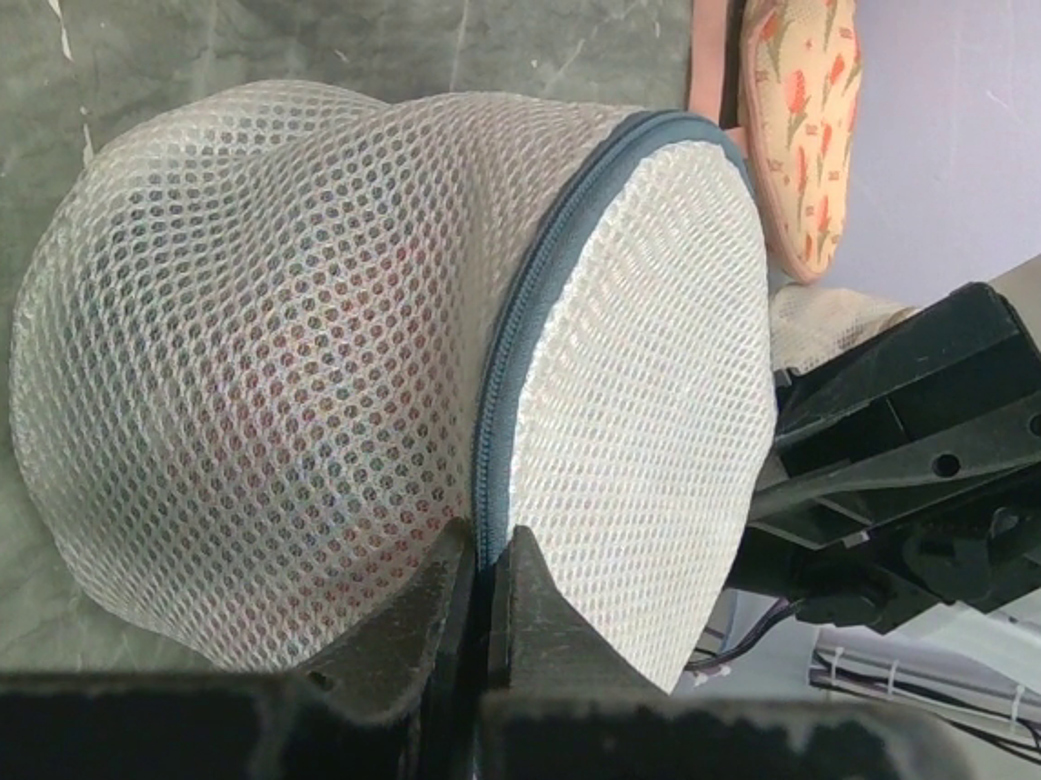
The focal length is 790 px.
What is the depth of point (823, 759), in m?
0.03
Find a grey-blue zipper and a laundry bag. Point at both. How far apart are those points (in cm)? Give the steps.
Grey-blue zipper: at (650, 131), depth ≈ 14.6 cm
Laundry bag: at (392, 317), depth ≈ 14.4 cm
Offset across the image ≈ 5.9 cm
Depth offset = 14.6 - 14.4 = 0.2 cm
Total distance = √(offset across the image² + depth offset²) = √(5.9² + 0.2²) = 5.9 cm
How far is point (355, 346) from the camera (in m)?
0.14
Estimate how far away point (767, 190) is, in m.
0.49
